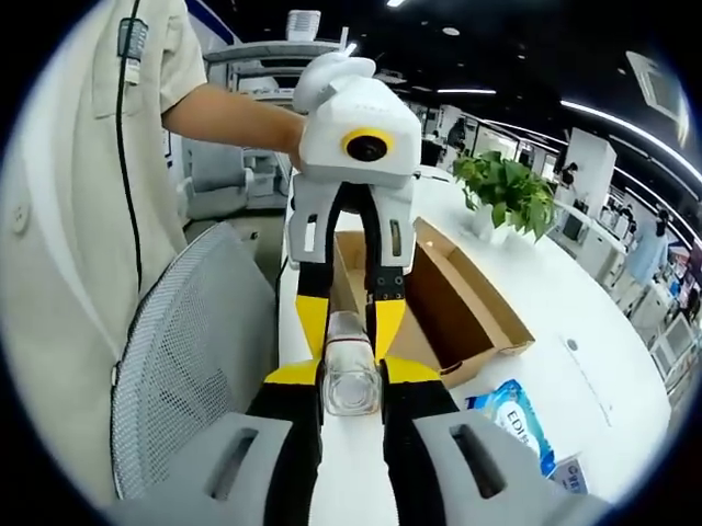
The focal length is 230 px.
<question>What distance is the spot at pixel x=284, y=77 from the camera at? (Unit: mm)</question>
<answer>2655 millimeters</answer>
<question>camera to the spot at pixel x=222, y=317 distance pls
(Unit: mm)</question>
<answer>253 millimeters</answer>
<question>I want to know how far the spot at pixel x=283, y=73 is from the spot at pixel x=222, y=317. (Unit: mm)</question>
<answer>3750 millimeters</answer>
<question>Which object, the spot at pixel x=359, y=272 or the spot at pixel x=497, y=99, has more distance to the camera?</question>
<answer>the spot at pixel x=497, y=99</answer>
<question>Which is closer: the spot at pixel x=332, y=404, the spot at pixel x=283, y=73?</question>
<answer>the spot at pixel x=332, y=404</answer>
